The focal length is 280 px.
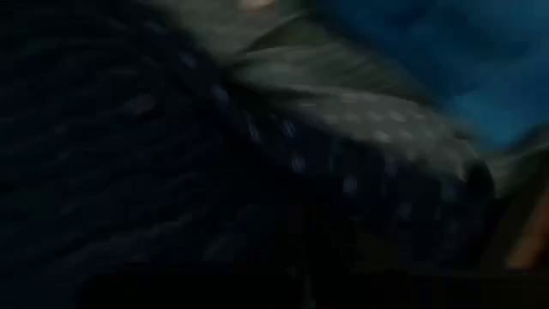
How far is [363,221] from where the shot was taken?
0.15 meters

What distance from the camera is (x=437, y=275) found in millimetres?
34

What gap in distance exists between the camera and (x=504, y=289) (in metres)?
0.04

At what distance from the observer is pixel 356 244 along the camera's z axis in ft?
0.22

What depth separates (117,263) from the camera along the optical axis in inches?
6.12

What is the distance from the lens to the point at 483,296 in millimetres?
35

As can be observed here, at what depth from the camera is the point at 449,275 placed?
0.112 ft
